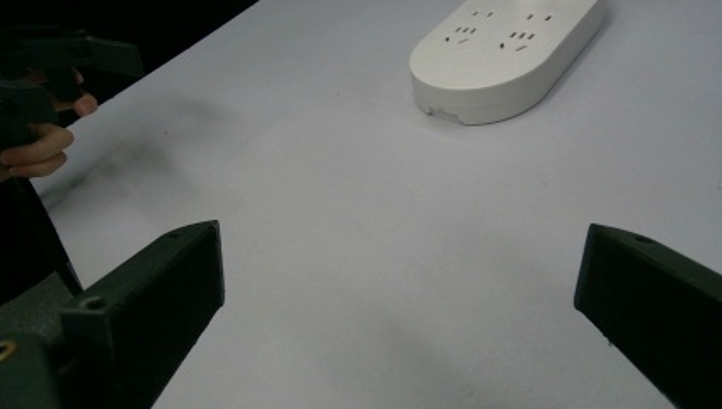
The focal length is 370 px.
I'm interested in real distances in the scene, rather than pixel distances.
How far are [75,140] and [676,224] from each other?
22.57 inches

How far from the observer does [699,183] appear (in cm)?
17.7

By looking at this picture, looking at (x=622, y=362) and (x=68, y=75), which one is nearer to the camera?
(x=622, y=362)

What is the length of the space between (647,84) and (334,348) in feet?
0.80

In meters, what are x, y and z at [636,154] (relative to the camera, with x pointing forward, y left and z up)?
(0.198, -0.148, 0.027)

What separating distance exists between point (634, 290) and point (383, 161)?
192 mm

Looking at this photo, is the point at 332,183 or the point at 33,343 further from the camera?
the point at 332,183

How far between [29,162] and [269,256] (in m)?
0.25

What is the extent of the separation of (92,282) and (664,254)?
0.33m

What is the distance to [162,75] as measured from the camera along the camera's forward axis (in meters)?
0.50

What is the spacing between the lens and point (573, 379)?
143mm

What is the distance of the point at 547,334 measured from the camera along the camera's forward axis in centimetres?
15.6

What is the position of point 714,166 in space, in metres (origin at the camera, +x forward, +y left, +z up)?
(0.180, -0.173, 0.019)

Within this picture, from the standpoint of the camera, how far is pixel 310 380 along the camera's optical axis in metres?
0.17

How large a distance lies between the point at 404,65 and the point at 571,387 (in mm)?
272

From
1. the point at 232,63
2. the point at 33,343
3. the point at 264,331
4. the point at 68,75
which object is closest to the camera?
the point at 33,343

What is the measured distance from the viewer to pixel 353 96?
0.32m

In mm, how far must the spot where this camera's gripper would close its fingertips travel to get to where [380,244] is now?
102

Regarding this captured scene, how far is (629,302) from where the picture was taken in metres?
0.08

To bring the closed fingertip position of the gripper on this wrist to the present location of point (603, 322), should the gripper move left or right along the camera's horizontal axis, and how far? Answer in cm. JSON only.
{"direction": "right", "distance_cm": 4.7}

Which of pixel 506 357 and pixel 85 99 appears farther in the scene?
pixel 85 99

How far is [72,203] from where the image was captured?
35.3cm

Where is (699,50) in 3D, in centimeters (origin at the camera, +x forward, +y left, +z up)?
(23.2, -21.3, 9.7)

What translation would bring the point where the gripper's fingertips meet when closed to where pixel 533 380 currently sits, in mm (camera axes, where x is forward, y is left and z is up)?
(35, -60, -64)

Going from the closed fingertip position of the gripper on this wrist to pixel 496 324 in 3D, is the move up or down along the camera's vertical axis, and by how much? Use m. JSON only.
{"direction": "down", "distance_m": 0.047}

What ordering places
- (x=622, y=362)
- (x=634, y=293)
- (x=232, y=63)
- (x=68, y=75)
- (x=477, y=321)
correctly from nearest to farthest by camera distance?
(x=634, y=293)
(x=622, y=362)
(x=477, y=321)
(x=68, y=75)
(x=232, y=63)

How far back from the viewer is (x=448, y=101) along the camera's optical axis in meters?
0.24
